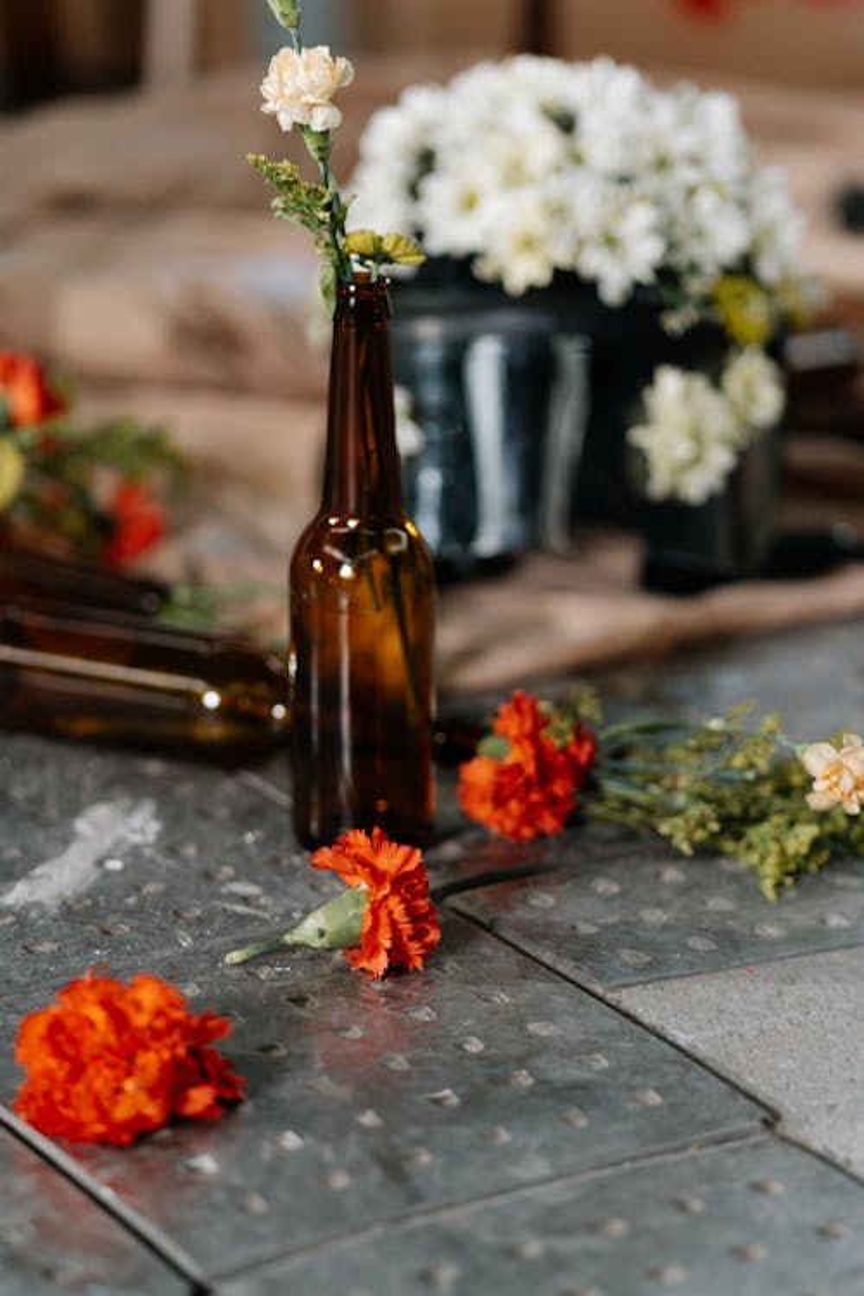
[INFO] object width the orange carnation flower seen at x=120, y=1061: 6.9 centimeters
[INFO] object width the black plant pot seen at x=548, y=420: 23.2 centimeters
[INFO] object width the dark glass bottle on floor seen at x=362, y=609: 5.5 centimeters
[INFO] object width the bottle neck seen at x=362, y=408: 2.5 centimeters
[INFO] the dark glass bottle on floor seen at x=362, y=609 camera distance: 120.3 centimeters
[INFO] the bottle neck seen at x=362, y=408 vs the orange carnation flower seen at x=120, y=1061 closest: the orange carnation flower
